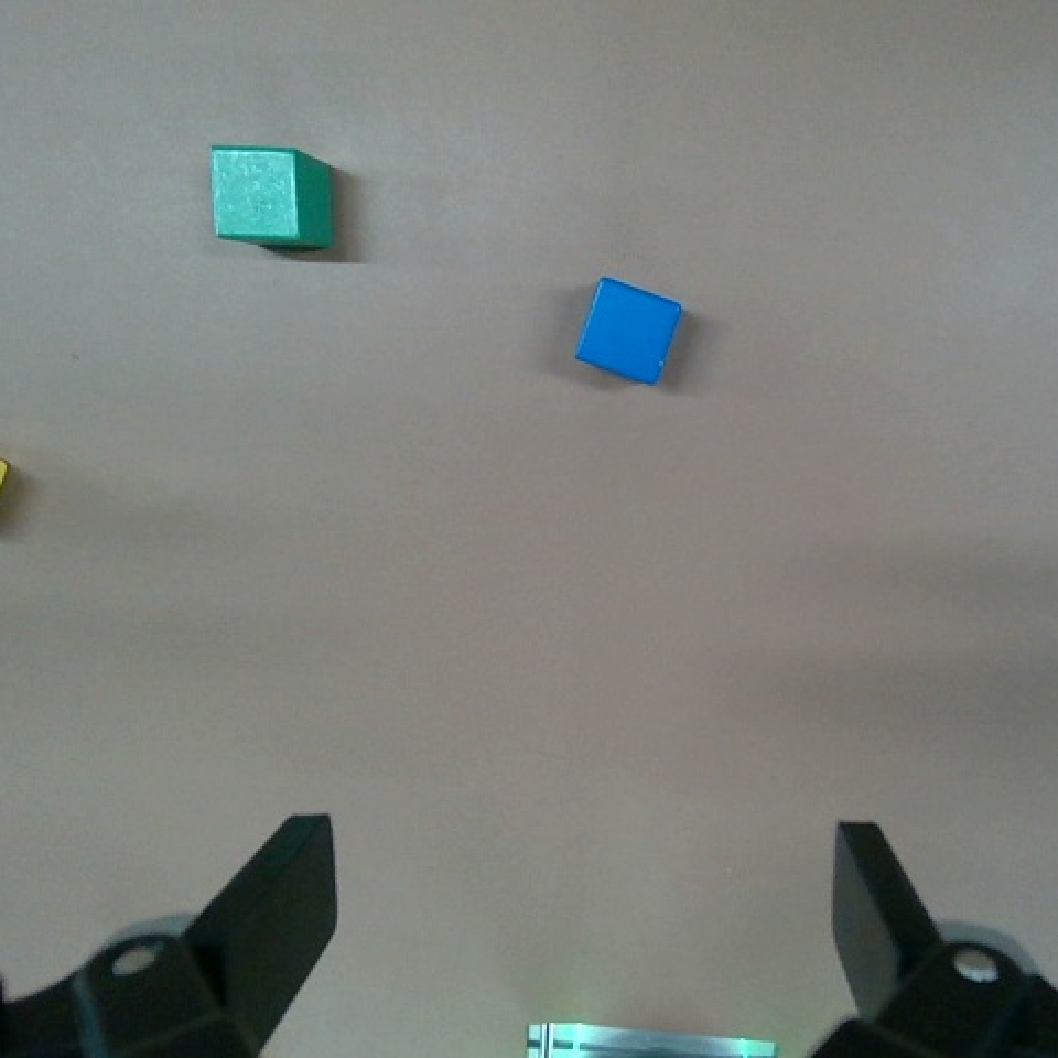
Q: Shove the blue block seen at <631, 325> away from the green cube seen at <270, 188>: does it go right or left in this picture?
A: right
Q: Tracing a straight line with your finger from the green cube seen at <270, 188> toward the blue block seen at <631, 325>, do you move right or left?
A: right
